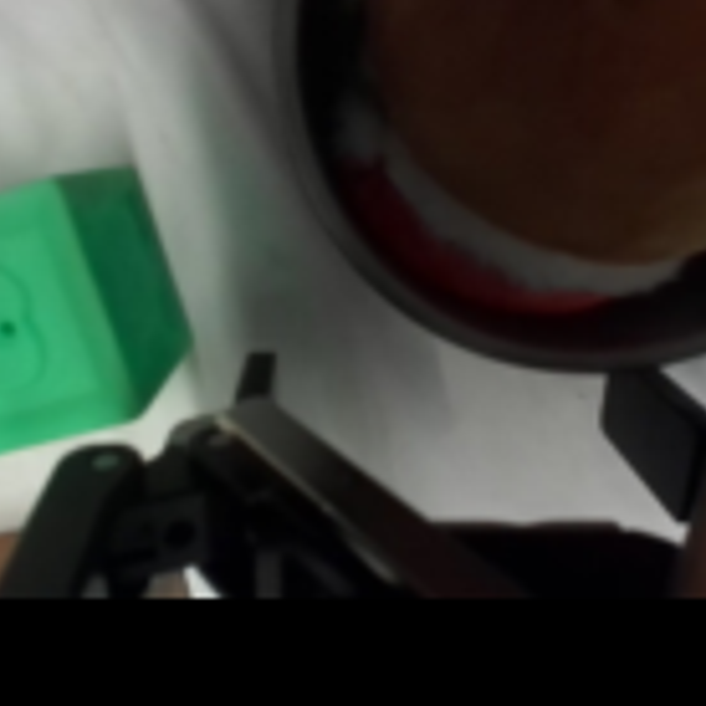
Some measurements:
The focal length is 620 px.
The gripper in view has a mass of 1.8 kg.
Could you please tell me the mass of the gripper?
1.8 kg

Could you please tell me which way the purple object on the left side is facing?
The object on the left is green, not purple, and it's unclear which way it faces.

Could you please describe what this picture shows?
A blurry close-up shows dark gripper parts over a whitish surface, with a green angular object on the left and part of a round, dark-rimmed object with red and brown areas inside at the upper right.

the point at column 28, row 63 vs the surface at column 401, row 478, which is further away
The surface at column 401, row 478

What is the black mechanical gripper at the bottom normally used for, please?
Grasping and holding objects

